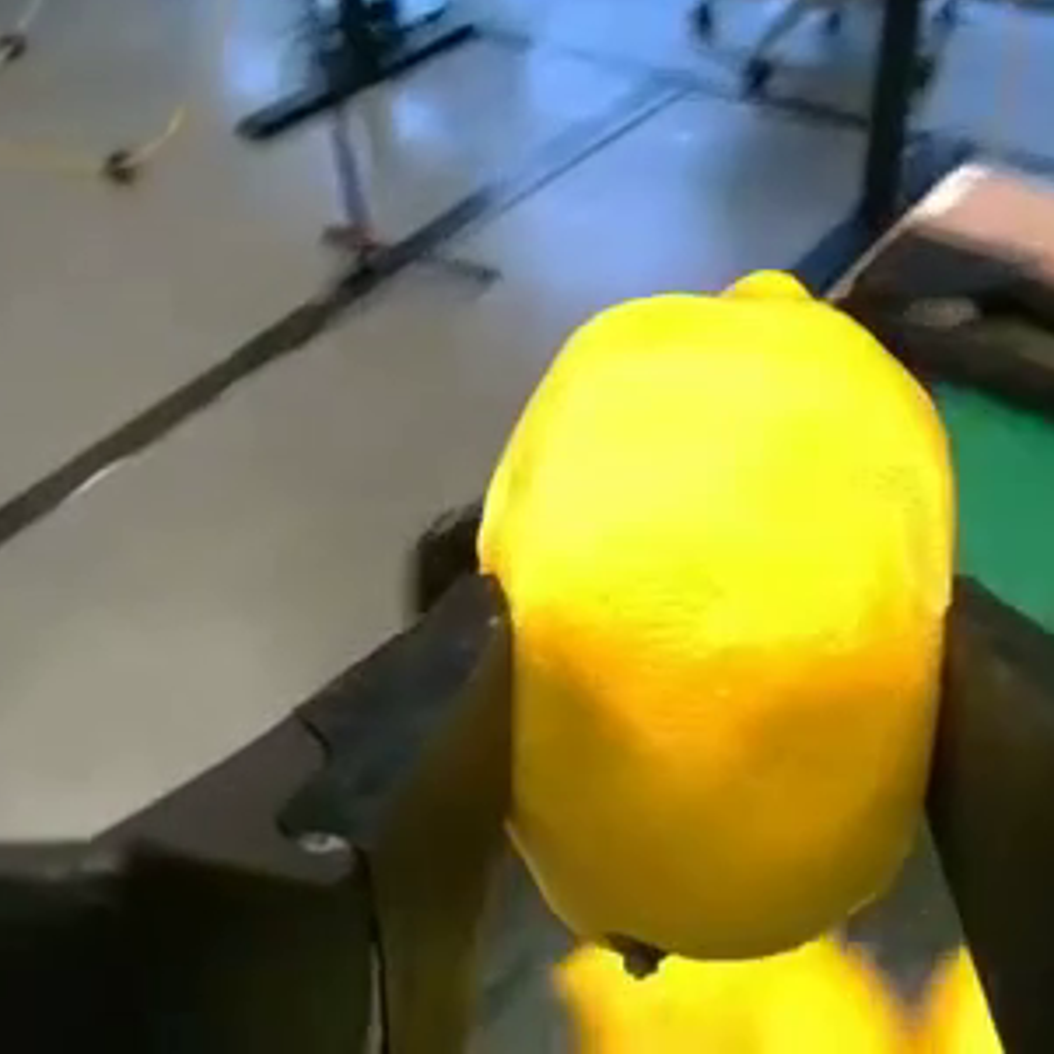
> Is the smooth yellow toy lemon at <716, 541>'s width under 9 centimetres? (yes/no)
Yes
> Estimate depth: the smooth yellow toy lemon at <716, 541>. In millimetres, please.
Its depth is about 94 millimetres.
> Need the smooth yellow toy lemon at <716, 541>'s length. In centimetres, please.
6.1 centimetres end to end.
